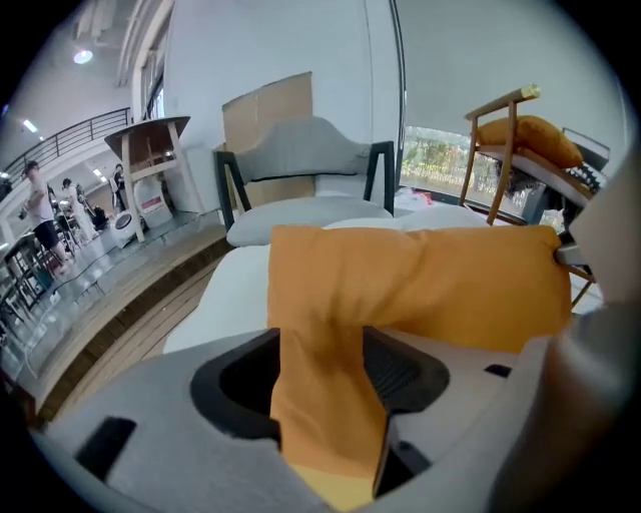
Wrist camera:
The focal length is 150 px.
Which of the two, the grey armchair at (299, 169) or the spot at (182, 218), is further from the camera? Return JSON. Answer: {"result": "spot at (182, 218)"}
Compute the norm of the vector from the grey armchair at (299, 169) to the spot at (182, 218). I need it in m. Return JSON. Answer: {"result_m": 1.167}
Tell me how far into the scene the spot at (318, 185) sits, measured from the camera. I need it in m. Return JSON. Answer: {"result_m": 0.724}
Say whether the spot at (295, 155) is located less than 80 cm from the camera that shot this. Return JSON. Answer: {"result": true}
